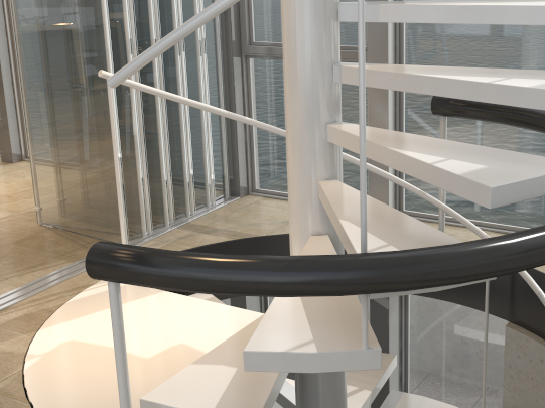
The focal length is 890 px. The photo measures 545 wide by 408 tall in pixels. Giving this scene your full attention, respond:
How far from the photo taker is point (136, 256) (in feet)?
7.26

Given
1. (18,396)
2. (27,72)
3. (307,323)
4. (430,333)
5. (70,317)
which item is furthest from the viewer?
(430,333)

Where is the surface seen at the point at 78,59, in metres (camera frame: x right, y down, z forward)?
(-0.90, -0.67, 4.16)

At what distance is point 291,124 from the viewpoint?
3.09 m

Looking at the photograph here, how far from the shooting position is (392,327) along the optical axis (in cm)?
473

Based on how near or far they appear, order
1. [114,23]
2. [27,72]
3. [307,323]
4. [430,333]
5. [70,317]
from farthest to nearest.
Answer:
[430,333]
[27,72]
[114,23]
[70,317]
[307,323]

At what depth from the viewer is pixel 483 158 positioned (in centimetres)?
254

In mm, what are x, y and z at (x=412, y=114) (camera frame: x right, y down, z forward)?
(695, -445, 4403)

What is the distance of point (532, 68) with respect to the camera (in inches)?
158

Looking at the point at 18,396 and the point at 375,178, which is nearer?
the point at 18,396

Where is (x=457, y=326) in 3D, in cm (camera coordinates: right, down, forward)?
(97, 65, 468)

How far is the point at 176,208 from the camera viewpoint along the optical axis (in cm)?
471

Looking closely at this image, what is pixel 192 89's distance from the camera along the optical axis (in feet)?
15.3

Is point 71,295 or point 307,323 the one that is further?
point 71,295

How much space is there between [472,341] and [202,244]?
1.52m

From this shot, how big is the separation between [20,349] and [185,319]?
24.3 inches

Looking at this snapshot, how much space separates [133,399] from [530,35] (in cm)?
238

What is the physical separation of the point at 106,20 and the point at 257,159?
1.34 meters

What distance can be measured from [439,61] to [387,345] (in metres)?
1.52

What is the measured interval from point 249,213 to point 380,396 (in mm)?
1224

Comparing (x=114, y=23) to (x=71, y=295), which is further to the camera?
(x=114, y=23)

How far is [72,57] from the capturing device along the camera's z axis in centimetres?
419

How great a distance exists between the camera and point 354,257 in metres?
2.12
